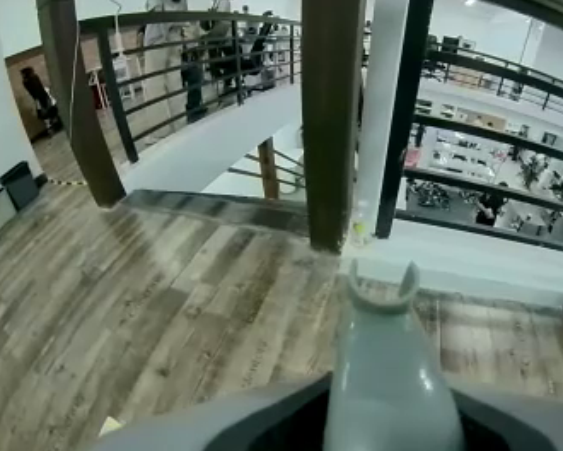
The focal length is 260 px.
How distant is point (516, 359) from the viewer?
0.564 metres

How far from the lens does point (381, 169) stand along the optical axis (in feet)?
2.920

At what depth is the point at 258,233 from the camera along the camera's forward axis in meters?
1.273

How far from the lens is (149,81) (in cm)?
224.3

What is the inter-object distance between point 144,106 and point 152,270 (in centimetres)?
141.1

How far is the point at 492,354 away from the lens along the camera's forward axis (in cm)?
60.9

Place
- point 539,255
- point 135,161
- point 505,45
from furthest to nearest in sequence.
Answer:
1. point 505,45
2. point 135,161
3. point 539,255

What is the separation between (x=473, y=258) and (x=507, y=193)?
31.3 centimetres

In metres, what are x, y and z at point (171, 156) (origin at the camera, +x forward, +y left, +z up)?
(2.067, 0.875, 0.537)

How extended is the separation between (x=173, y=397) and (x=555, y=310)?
4.941 ft

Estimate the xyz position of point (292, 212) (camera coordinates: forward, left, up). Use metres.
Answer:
(1.372, -0.056, 0.068)

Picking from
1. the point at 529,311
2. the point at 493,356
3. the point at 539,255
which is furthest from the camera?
the point at 539,255

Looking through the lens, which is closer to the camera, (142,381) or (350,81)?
(350,81)

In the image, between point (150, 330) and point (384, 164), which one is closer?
point (384, 164)

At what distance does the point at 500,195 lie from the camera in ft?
2.203

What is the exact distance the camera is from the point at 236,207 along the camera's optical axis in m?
1.471

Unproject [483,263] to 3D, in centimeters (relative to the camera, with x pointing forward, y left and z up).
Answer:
(80.5, -79.4, -14.7)

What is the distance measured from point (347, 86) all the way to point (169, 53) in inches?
93.92

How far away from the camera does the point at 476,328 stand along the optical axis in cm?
69.8

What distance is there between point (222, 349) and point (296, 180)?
3.854 meters

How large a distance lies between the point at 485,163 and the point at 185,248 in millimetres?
6229

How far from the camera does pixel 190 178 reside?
2.262 meters

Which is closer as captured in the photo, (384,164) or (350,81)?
(350,81)
